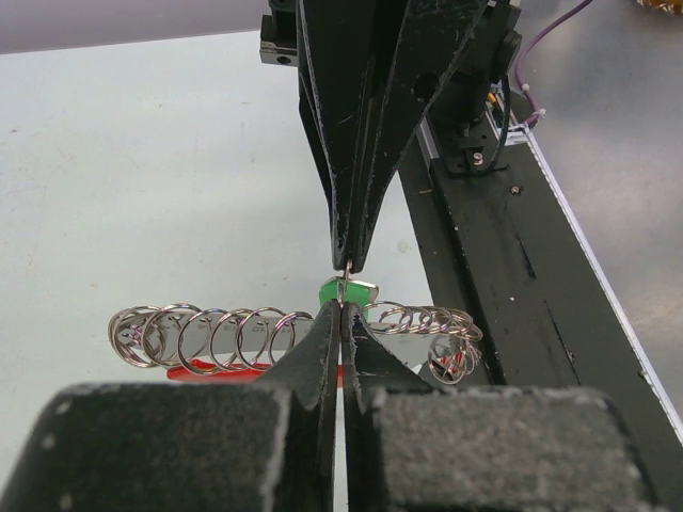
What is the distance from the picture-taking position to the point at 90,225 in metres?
0.444

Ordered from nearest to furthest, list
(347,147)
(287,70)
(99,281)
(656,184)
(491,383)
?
(347,147) → (491,383) → (99,281) → (656,184) → (287,70)

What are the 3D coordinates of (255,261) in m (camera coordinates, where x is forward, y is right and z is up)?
(0.417, -0.089, -0.003)

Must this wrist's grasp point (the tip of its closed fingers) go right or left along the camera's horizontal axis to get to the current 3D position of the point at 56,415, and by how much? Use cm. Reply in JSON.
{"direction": "left", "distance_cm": 2.1}

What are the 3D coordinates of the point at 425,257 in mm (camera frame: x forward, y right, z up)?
(423, 81, 2)

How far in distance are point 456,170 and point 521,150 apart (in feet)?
0.288

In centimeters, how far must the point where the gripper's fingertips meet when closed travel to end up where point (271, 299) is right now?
25.6

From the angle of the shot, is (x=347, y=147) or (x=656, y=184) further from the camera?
(x=656, y=184)

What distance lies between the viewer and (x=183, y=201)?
0.458 meters

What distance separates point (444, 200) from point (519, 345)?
0.558 feet

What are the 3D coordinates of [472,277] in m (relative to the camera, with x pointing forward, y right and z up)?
(0.400, 0.122, -0.018)

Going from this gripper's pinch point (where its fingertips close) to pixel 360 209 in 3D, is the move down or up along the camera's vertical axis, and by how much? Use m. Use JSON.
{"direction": "up", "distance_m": 0.036}

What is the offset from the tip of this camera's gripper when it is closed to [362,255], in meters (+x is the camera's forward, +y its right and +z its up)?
(0.016, 0.009, 0.019)

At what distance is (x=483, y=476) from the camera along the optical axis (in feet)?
0.097

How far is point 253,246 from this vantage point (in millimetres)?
426

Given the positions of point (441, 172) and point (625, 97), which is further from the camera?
point (625, 97)

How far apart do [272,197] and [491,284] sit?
0.245 m

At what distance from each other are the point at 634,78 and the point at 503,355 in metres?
0.444

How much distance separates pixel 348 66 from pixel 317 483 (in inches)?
4.19

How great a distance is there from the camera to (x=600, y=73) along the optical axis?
55.1cm

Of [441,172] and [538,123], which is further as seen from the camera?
[538,123]

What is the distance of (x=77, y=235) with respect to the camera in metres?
0.438

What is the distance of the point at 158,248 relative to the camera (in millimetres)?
428

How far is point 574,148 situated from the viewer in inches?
19.03

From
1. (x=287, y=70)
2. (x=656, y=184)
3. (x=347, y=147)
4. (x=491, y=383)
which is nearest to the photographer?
(x=347, y=147)

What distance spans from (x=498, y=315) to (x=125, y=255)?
14.64 inches

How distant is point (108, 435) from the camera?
0.032 meters
